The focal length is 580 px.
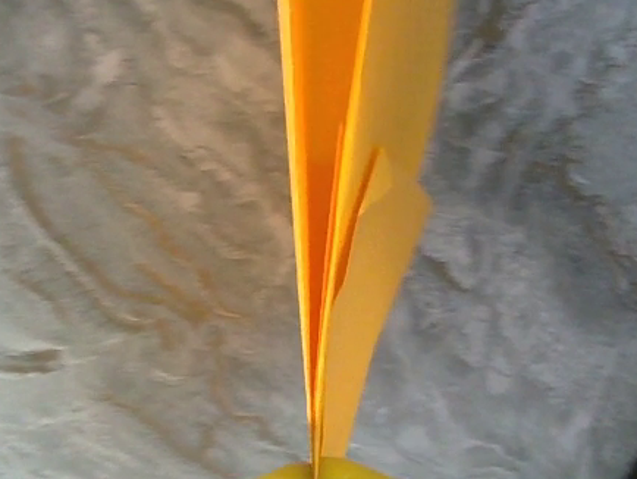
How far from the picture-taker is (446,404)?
0.184 meters

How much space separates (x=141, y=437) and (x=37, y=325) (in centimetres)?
3.8

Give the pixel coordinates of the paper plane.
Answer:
(354, 141)

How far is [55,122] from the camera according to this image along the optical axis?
13.1 centimetres

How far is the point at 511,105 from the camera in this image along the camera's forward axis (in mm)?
193

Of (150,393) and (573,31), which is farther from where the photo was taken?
(573,31)

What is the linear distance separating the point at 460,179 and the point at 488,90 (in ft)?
0.101

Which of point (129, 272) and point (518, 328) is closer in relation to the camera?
point (129, 272)

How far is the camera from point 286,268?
15.8cm

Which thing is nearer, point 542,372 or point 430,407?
point 430,407

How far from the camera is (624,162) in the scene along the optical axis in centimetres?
21.9

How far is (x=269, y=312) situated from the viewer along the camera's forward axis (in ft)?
0.511

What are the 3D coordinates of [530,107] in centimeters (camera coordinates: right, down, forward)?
(7.1, -4.4, 19.7)

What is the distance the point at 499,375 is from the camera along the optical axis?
0.194m

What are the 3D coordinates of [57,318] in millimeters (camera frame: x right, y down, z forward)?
(-61, 18, 132)

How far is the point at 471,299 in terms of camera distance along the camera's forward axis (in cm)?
18.7

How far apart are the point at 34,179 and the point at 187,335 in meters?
0.052

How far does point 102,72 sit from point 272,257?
2.43 inches
